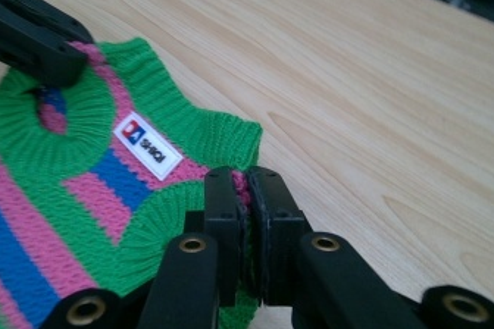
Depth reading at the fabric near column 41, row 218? It's about 13.3 cm away.
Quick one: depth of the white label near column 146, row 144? It's 13.9 cm away.
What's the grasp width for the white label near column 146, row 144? Best guess: 1.4 cm.
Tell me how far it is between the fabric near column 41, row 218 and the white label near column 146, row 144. It comes to 5.3 cm.
